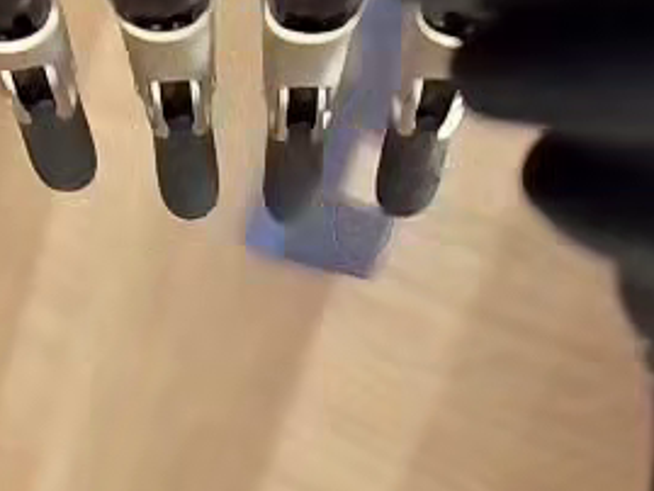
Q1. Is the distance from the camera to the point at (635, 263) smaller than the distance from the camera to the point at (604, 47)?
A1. no

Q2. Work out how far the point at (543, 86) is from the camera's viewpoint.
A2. Depth: 7.2 cm.

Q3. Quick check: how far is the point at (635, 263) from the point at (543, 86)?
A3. It comes to 2.7 cm.

